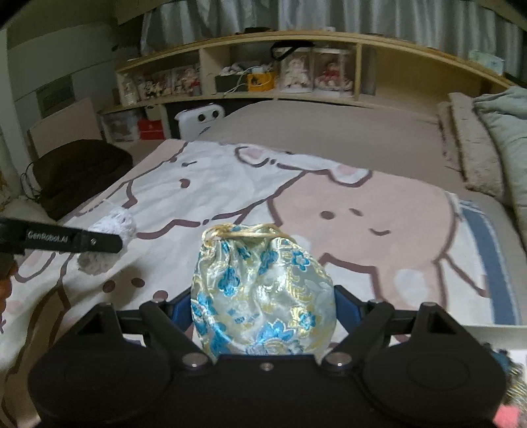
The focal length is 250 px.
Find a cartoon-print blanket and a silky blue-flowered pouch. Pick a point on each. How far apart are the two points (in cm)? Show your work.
Cartoon-print blanket: at (396, 239), depth ≈ 32.6 cm
Silky blue-flowered pouch: at (262, 298), depth ≈ 11.2 cm
Gap across the image ≈ 19.0 cm
Depth gap = 32.6 - 11.2 = 21.4 cm
Straight-line distance = sqrt(gap across the image^2 + depth gap^2) = sqrt(19.0^2 + 21.4^2) = 28.6 cm
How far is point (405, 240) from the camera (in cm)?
32.2
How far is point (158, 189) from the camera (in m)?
0.439
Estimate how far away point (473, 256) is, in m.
0.273
